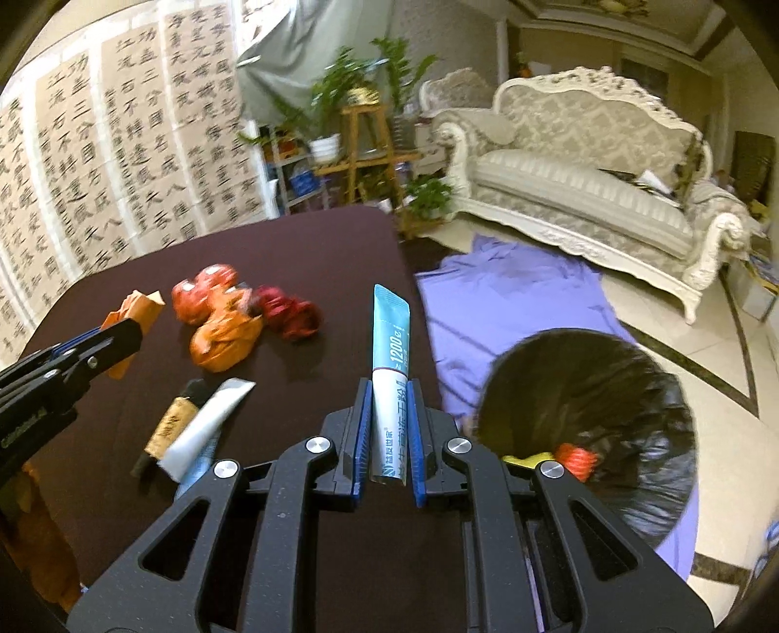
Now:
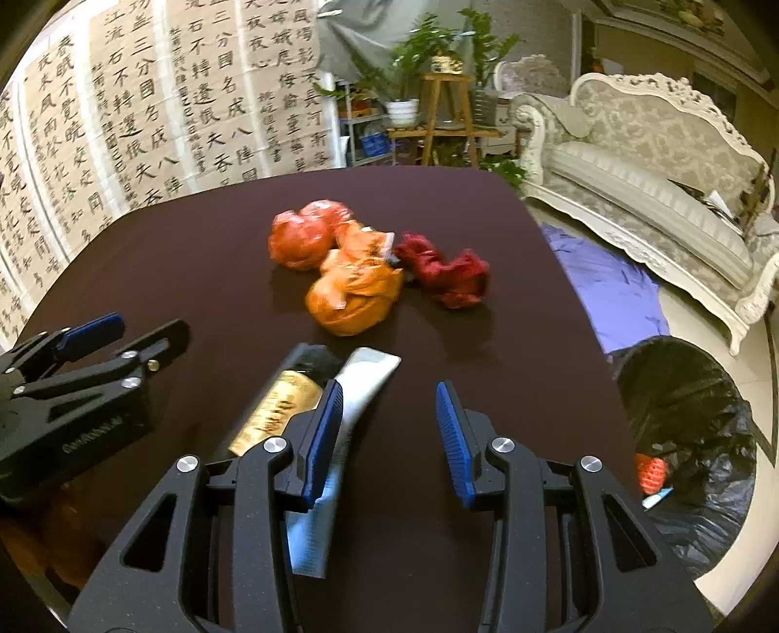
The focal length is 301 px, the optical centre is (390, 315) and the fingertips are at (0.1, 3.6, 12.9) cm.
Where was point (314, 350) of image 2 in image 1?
[195, 383]
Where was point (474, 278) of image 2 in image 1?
[300, 316]
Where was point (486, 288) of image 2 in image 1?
[319, 321]
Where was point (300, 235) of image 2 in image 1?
[191, 299]
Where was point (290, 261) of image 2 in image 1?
[189, 319]
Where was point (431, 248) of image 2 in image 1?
[278, 296]
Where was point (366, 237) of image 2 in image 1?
[226, 297]
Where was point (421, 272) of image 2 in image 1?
[268, 317]
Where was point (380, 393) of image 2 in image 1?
[237, 409]
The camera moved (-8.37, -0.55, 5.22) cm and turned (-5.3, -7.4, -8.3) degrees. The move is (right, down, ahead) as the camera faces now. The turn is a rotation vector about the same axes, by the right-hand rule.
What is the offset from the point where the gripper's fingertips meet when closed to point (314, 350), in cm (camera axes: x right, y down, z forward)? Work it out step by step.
In image 1: (195, 383)
Lens distortion: too large to triangulate
Depth ≈ 14.7 cm
Right of the camera = (x - centre x) * depth / focal length = (314 - 390) * 14.7 / 301 = -3.7 cm
Down from the camera = (y - centre y) * depth / focal length = (350 - 315) * 14.7 / 301 = 1.7 cm
From the fingertips = (right, down, depth) - fingertips = (-3.7, 1.7, 14.7) - (0.1, 3.6, 12.9) = (-3.8, -1.9, 1.8) cm
Is that point where the fingertips would close? no
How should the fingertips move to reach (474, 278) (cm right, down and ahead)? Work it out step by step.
In image 1: (300, 316)
Lens distortion: small
Without the rotation = (300, 316) rotated by (5.3, 7.4, 8.3) degrees = (343, 279)
Disparity in x = 343 - 474 = -131 px
Pixels from centre = 343 - 390 = -47 px
Depth = (focal length * move right - pixels from centre * move ahead) / disparity = (301 * (-8.37) - (-47) * 5.22) / (-131) = (-2519.37 - (-245.34)) / (-131) = -2274.03 / (-131) = 17.4 cm
Right of the camera ≈ 5.0 cm
Down from the camera ≈ -2.2 cm
From the fingertips = (right, down, depth) - fingertips = (5.0, -2.2, 17.4) - (0.1, 3.6, 12.9) = (4.9, -5.8, 4.5) cm
Is that point where the fingertips would close? no
